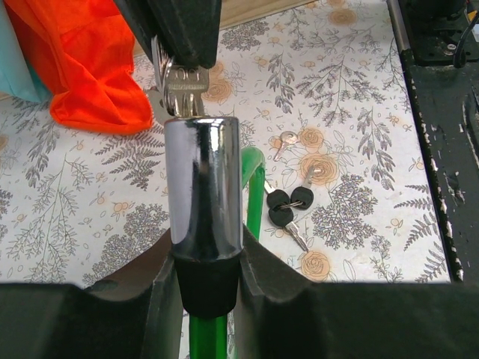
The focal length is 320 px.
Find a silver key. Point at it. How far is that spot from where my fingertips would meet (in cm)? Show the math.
Where the fingertips would meet: at (210, 223), depth: about 14.9 cm
Silver key: at (291, 227), depth: about 32.0 cm
Ahead = object depth - fingertip depth = 32.0 - 14.9 = 17.1 cm
Right of the fingertips: about 7.8 cm
Down from the fingertips: about 2.6 cm
Straight-line distance = sqrt(ahead^2 + right^2 + down^2) = sqrt(17.1^2 + 7.8^2 + 2.6^2) = 19.0 cm
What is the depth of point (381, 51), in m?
0.420
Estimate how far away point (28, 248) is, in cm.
34.8
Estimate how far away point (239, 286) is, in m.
0.101
